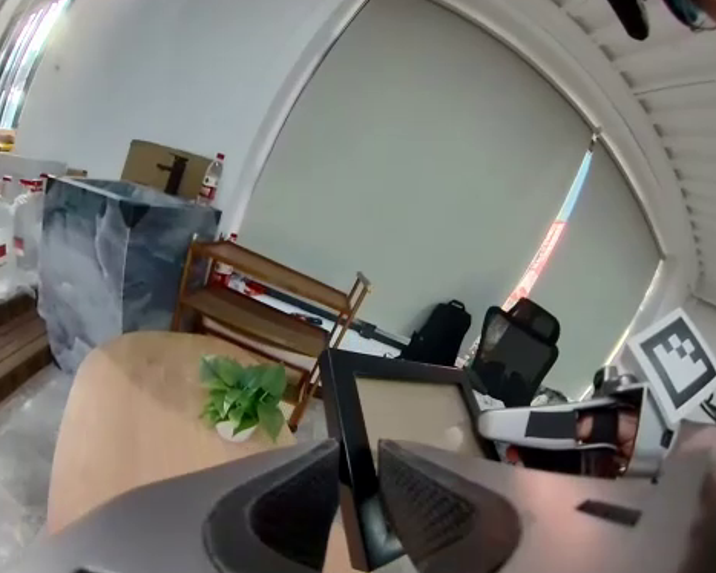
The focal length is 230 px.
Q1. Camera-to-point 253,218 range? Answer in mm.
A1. 1227

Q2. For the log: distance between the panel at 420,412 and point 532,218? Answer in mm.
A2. 1760

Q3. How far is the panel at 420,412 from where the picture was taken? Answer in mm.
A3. 125

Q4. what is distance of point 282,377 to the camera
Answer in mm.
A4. 448

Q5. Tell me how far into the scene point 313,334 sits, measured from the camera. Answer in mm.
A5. 1102

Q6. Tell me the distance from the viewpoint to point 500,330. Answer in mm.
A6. 1221

